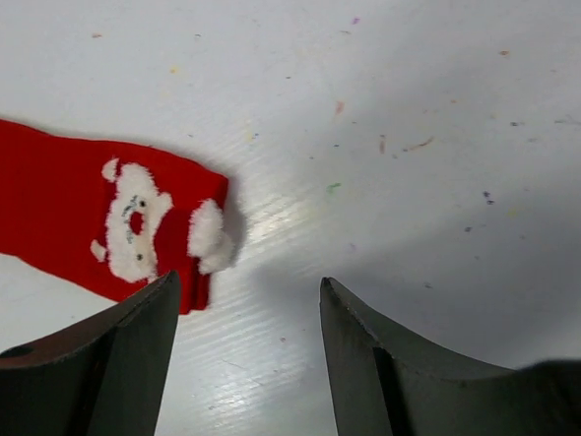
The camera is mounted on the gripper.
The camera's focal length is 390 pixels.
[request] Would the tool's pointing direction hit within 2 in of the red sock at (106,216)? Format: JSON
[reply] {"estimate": false}
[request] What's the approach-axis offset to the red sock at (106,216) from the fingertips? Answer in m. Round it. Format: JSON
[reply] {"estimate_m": 0.06}
